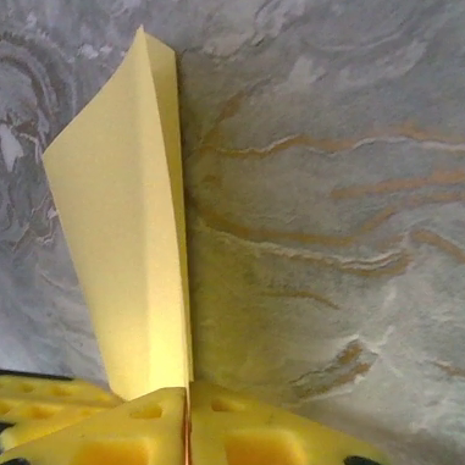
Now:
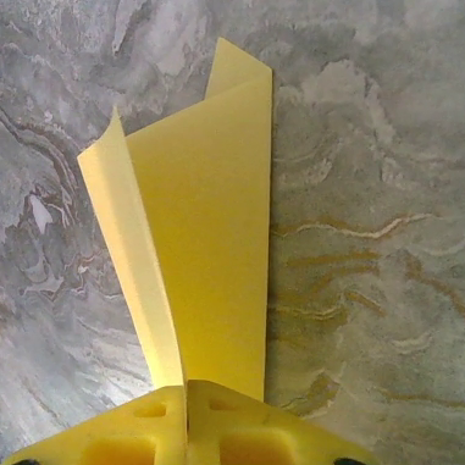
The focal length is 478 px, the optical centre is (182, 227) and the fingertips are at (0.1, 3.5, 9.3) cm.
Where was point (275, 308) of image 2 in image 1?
[301, 254]
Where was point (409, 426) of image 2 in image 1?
out of view
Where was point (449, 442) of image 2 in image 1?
out of view
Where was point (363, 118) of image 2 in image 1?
out of view
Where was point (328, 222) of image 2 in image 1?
[405, 132]
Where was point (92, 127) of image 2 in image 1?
[85, 28]
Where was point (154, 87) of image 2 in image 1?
out of view
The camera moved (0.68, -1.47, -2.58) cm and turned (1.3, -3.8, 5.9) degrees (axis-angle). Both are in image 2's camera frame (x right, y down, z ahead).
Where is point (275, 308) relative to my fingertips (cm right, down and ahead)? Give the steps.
Match in image 1: (301, 254)
Lens distortion: small
Without the rotation = (301, 254) rotated by (-1.3, 3.8, -5.9) degrees = (338, 251)
Shift in x = 338 - 275 = 63 px
Pixels from centre = 338 - 182 = 156 px
Depth = (focal length · move right - pixels from centre · move ahead) / shift = (478 · 0.68 - 156 · (-2.58)) / 63 = (325.04 - (-402.48)) / 63 = 727.52 / 63 = 11.5 cm
Right of the camera = (x - centre x) · depth / focal length = (275 - 182) · 11.5 / 478 = 2.2 cm
Down from the camera = (y - centre y) · depth / focal length = (308 - 227) · 11.5 / 478 = 1.9 cm
Offset = (right, down, depth) - fingertips = (2.2, 1.9, 11.5) - (0.1, 3.5, 9.3) = (2.1, -1.6, 2.2) cm
Between the fingers? no
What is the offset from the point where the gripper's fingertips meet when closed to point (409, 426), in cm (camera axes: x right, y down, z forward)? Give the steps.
Match in image 1: out of view, so can't triangulate
Depth by eye ≈ 9.4 cm
Right of the camera = (x - centre x) · depth / focal length = (409 - 182) · 9.4 / 478 = 4.5 cm
Down from the camera = (y - centre y) · depth / focal length = (426 - 227) · 9.4 / 478 = 3.9 cm
Offset = (right, down, depth) - fingertips = (4.5, 3.9, 9.4) - (0.1, 3.5, 9.3) = (4.4, 0.4, 0.1) cm
Between the fingers? maybe
